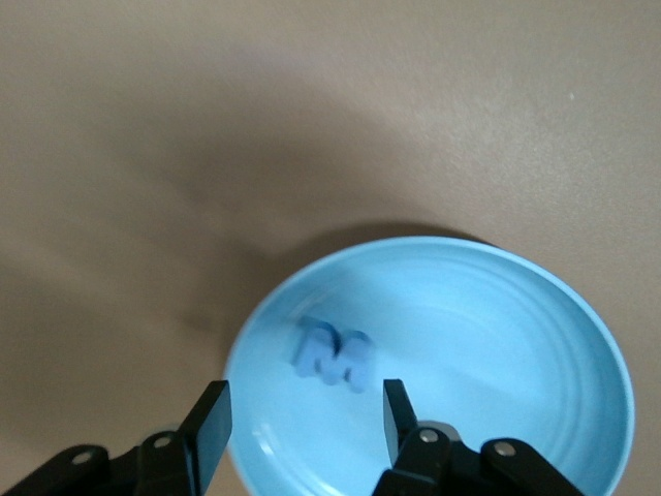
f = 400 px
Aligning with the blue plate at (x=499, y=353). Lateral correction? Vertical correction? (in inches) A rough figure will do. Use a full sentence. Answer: For the TCP to aim directly at the blue plate, the required in-plane correction is 4 inches to the right and 0 inches up.
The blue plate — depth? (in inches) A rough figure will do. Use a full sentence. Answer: The blue plate sits 8 inches from the camera.
